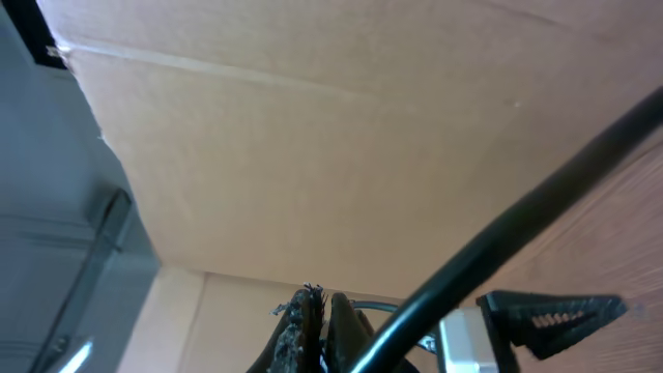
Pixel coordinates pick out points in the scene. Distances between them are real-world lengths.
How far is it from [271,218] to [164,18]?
41.0cm

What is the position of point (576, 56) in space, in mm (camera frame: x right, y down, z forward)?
(266, -138, 357)

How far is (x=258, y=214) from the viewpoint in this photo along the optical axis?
25.96 inches

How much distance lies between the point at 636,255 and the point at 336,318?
0.569 metres

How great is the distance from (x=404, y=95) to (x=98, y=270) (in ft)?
13.069

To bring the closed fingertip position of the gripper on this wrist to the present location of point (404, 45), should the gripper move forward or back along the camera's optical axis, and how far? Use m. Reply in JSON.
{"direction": "forward", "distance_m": 0.260}

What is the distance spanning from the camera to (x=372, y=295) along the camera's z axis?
1.032 meters

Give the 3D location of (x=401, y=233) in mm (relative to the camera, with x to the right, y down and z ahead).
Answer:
(150, 100, 691)

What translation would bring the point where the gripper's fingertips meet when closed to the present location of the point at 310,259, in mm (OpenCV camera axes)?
(-45, 149, 733)

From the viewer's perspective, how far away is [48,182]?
2863 millimetres

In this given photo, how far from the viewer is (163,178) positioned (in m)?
0.569

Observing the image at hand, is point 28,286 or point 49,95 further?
point 28,286

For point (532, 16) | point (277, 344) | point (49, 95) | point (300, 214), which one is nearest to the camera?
point (277, 344)

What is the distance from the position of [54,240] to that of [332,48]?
404.3 centimetres

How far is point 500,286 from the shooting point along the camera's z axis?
2.310 feet

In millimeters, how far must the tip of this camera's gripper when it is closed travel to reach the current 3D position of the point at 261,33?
325

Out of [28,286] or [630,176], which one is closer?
[630,176]

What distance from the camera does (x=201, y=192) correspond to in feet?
1.978

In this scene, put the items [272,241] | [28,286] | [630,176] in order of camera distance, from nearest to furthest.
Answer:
[630,176] < [272,241] < [28,286]

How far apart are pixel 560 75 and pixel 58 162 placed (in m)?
3.663

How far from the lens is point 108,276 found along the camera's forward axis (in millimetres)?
3398

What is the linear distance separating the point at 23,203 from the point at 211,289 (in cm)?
280.0

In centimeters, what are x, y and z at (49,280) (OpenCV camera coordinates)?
(-261.8, 89.4, 311.8)

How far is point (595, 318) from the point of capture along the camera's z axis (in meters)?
0.227

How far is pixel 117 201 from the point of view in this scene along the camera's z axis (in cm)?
360.5

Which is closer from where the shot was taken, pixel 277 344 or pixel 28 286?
pixel 277 344

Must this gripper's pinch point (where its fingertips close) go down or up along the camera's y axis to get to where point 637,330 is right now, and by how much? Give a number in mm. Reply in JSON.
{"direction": "down", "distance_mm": 158}
